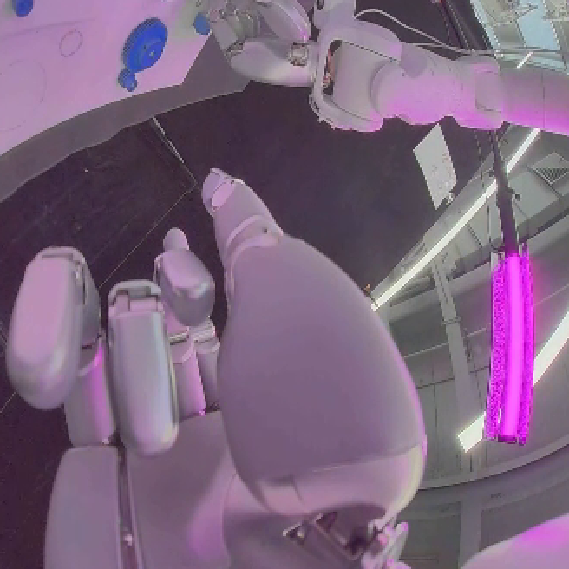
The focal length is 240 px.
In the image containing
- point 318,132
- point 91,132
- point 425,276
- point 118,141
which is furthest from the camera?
point 425,276

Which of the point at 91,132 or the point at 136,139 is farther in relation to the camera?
the point at 136,139

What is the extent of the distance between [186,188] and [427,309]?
3.175 meters

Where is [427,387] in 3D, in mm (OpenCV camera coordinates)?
(1949, 1107, 2791)

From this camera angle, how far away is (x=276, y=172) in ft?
3.530

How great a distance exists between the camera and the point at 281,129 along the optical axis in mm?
1006

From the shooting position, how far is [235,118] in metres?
0.965

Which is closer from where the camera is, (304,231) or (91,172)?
(91,172)

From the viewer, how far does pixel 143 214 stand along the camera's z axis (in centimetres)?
81.7

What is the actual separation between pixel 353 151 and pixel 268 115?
1.430 ft

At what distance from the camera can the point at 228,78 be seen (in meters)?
0.544

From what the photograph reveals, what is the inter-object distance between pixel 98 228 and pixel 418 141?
1528 mm

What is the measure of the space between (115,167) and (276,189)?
73.5cm

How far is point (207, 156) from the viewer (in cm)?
101.8

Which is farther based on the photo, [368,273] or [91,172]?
[368,273]

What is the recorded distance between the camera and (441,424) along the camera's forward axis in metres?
2.507

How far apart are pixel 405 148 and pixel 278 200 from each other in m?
0.714

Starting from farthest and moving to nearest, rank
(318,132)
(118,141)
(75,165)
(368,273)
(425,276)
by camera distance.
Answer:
(425,276), (368,273), (318,132), (118,141), (75,165)

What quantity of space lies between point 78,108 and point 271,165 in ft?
3.107

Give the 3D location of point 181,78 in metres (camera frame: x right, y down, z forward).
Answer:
(-0.187, -0.316, 0.349)

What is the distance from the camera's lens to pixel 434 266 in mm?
2774

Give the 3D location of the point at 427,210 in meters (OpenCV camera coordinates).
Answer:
(0.826, -0.321, 1.199)

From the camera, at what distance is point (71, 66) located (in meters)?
0.127
